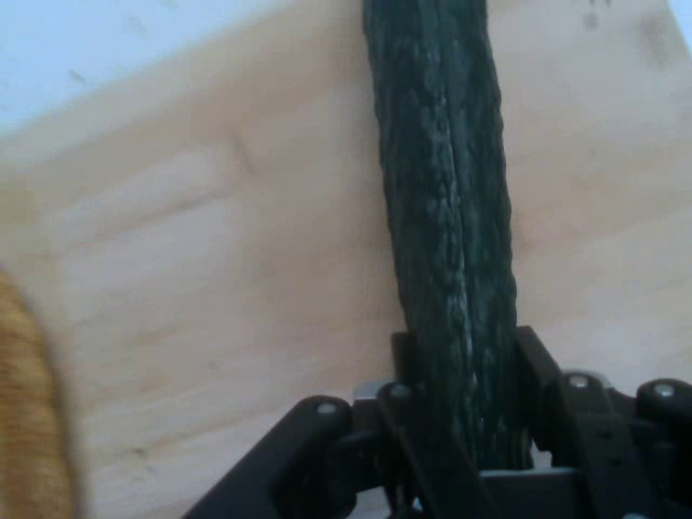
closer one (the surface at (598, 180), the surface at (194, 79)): The surface at (598, 180)
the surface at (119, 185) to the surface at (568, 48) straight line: 197 mm
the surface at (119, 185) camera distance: 295 mm
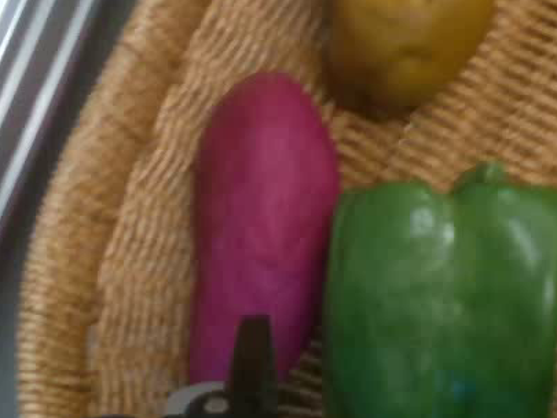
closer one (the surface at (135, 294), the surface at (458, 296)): The surface at (458, 296)
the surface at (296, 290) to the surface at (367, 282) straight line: 34 mm
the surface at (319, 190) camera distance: 241 mm
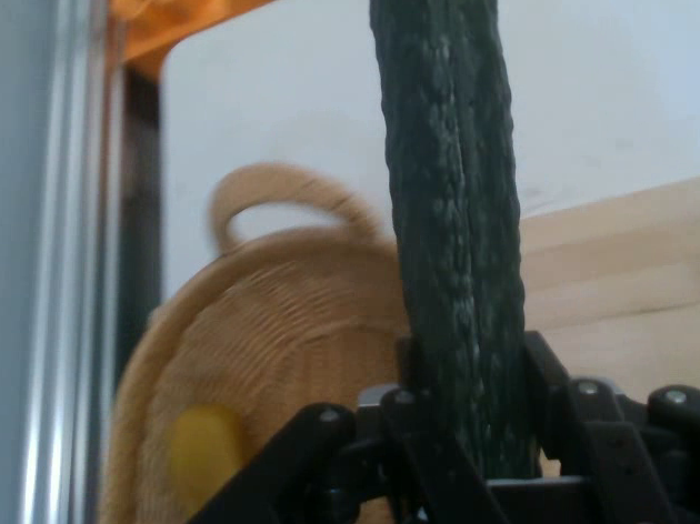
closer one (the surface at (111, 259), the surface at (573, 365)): The surface at (573, 365)
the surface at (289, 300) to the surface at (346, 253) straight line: 55 mm
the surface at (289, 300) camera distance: 430 mm
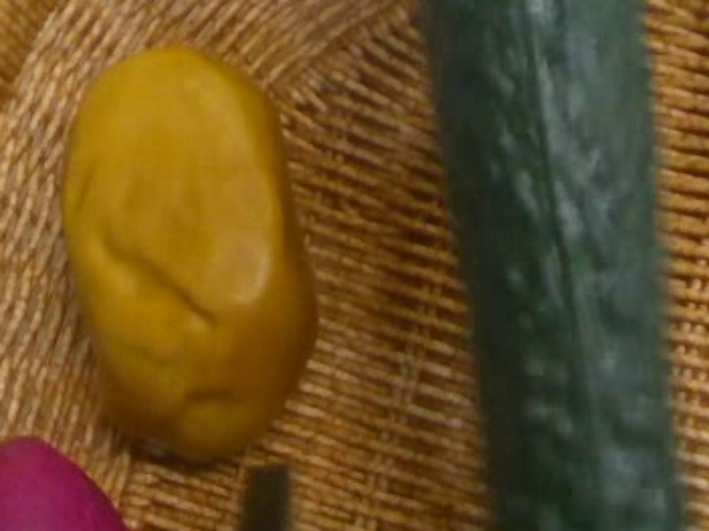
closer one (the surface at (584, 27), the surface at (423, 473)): The surface at (584, 27)
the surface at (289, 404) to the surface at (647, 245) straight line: 127 mm
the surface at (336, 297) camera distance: 289 mm
